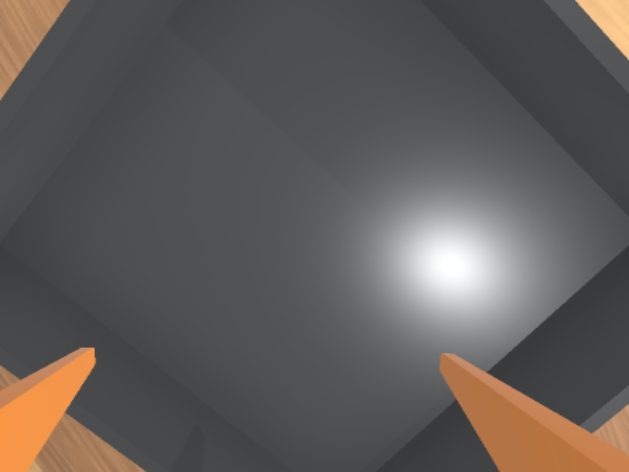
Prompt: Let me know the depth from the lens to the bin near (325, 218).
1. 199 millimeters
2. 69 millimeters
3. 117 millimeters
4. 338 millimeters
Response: 1

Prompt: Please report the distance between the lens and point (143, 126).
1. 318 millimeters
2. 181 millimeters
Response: 2

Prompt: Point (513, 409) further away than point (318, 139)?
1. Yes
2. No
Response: 2

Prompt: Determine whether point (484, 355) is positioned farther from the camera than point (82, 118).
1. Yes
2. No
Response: 1

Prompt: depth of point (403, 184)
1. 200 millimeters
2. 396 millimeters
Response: 1

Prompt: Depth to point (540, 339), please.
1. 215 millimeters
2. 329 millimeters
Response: 1

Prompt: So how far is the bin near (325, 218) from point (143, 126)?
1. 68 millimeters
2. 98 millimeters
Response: 2

